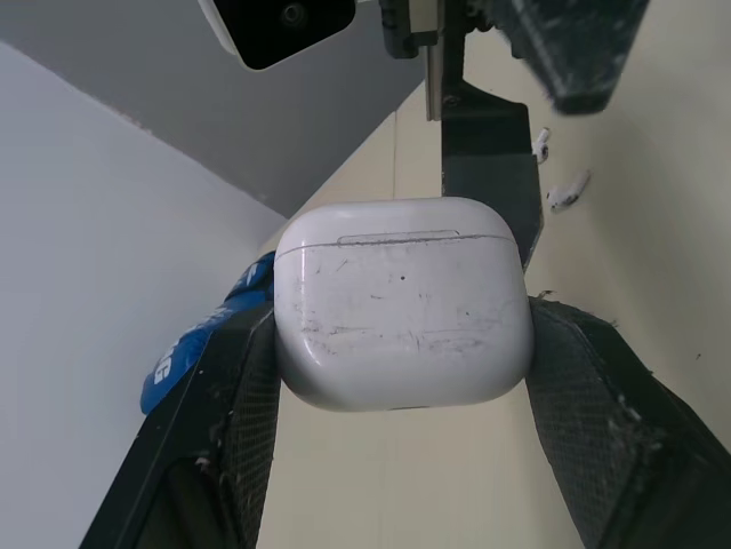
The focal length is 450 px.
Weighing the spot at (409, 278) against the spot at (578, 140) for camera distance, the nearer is the spot at (409, 278).
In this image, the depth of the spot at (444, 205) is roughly 95 mm.
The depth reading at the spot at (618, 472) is 61 mm.
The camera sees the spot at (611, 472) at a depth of 63 mm.
